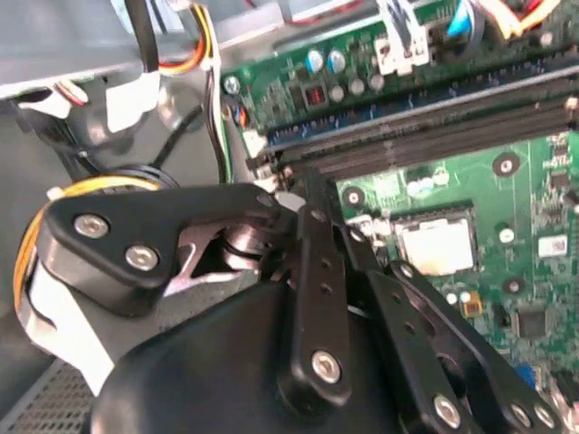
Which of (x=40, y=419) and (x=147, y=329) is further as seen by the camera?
(x=40, y=419)

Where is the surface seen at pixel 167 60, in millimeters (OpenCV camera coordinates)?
(-46, -59, 137)

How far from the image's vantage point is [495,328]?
0.219 m

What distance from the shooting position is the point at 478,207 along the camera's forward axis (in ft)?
0.607

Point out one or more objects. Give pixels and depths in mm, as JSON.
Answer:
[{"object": "green motherboard", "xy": [534, 193], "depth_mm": 176}, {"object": "cpu", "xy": [436, 247], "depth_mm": 192}]

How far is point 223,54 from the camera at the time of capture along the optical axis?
180 mm

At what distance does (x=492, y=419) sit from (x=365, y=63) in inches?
5.54

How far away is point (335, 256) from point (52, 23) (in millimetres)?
97

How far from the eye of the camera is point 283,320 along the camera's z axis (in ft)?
0.260

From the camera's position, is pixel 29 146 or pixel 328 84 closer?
pixel 328 84

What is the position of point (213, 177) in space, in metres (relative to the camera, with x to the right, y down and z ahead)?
(-0.046, -0.022, 0.218)

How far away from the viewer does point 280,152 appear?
179mm

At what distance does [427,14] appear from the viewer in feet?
0.488

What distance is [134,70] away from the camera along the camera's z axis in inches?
4.43

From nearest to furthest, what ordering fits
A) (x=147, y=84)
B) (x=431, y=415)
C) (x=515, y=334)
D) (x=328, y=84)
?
1. (x=431, y=415)
2. (x=147, y=84)
3. (x=328, y=84)
4. (x=515, y=334)

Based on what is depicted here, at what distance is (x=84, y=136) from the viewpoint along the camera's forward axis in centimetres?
21.9

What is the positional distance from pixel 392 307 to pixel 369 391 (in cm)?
2.4

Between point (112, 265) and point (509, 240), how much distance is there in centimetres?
19.5
